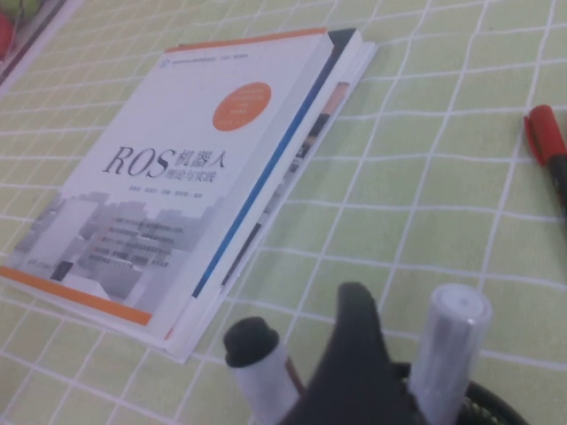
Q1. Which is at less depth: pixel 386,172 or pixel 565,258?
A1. pixel 565,258

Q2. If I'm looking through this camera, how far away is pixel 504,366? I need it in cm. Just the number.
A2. 24.1

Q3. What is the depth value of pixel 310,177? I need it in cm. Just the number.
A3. 37.5

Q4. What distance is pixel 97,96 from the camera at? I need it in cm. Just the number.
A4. 62.2

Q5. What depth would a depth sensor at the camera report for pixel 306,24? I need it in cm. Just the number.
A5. 50.8

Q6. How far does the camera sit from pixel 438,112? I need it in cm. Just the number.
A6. 35.7

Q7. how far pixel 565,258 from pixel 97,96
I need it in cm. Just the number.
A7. 52.6

